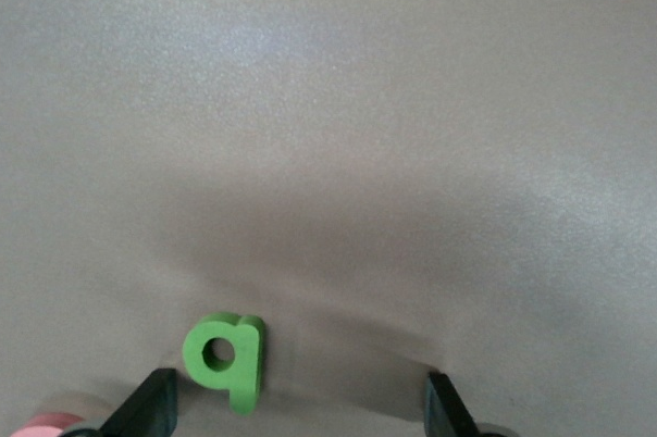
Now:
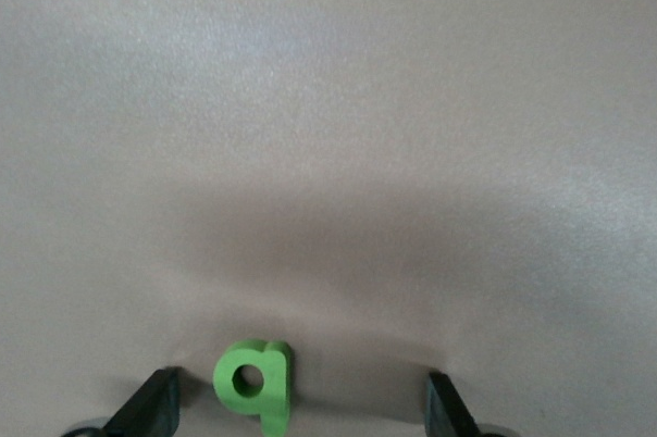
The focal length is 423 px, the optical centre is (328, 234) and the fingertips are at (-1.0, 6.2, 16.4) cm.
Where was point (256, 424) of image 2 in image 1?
[224, 399]
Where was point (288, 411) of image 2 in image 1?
[259, 388]
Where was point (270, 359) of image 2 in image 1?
[242, 334]
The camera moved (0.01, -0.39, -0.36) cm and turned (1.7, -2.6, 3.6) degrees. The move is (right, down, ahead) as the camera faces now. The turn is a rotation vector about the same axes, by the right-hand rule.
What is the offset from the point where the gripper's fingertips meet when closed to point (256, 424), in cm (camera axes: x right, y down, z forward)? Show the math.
In image 1: (224, 399)
Lens distortion: small
Corrected for the turn = (224, 399) rotated by (-1.7, 2.6, -3.6) degrees = (254, 418)
Shift in y = 418 - 424 = -6 px, too small to triangulate
Estimated depth ~ 14.9 cm
Right of the camera = (x - centre x) * depth / focal length = (256 - 328) * 14.9 / 423 = -2.5 cm
Down from the camera = (y - centre y) * depth / focal length = (424 - 234) * 14.9 / 423 = 6.7 cm
Offset = (right, down, depth) - fingertips = (-2.5, 6.7, 14.9) - (-1.0, 6.2, 16.4) = (-1.5, 0.5, -1.5) cm
Between the fingers? yes
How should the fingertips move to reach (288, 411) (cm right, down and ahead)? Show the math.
In image 1: (259, 388)
Lens distortion: small
Corrected for the turn = (259, 388) rotated by (-1.7, 2.6, -3.6) degrees = (288, 405)
Shift in y = 405 - 411 = -6 px, too small to triangulate
Estimated depth ~ 14.5 cm
Right of the camera = (x - centre x) * depth / focal length = (288 - 328) * 14.5 / 423 = -1.4 cm
Down from the camera = (y - centre y) * depth / focal length = (411 - 234) * 14.5 / 423 = 6.1 cm
Offset = (right, down, depth) - fingertips = (-1.4, 6.1, 14.5) - (-1.0, 6.2, 16.4) = (-0.4, -0.1, -1.9) cm
Between the fingers? yes
